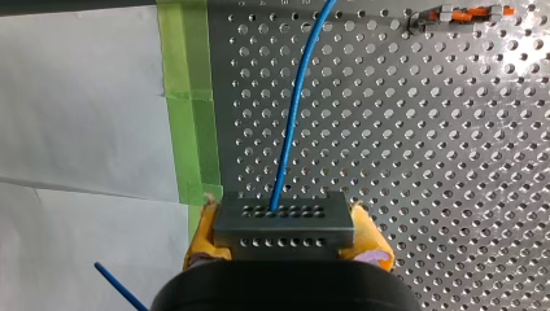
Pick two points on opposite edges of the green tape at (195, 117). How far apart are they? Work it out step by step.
True size ≈ 4.8 cm
Edges: (169, 118), (213, 115)
Size in the image = √((213 - 169)² + (118 - 115)²) = 44 px
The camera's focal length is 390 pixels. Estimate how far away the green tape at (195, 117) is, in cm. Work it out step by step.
Distance from the camera = focal length · true size / size in the image = 390 · 4.8 / 44 = 42.5 cm
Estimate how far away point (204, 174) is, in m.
0.425
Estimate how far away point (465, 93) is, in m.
0.358
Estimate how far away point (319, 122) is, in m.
0.388
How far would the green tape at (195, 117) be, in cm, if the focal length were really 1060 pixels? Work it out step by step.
Distance from the camera = focal length · true size / size in the image = 1060 · 4.8 / 44 = 115.6 cm
